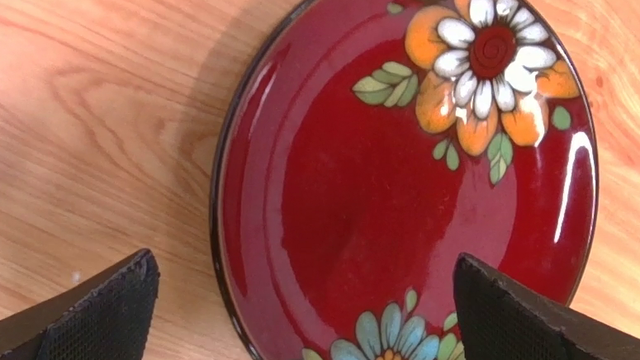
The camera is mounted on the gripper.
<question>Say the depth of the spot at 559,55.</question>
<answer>approximately 20.5 cm</answer>
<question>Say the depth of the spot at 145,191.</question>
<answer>approximately 15.8 cm</answer>
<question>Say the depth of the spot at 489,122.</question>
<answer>approximately 20.5 cm</answer>
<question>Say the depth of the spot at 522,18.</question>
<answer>approximately 19.7 cm</answer>
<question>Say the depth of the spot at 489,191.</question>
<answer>approximately 20.9 cm</answer>
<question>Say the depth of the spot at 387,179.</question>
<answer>approximately 18.9 cm</answer>
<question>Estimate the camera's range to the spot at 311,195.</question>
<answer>approximately 17.5 cm</answer>
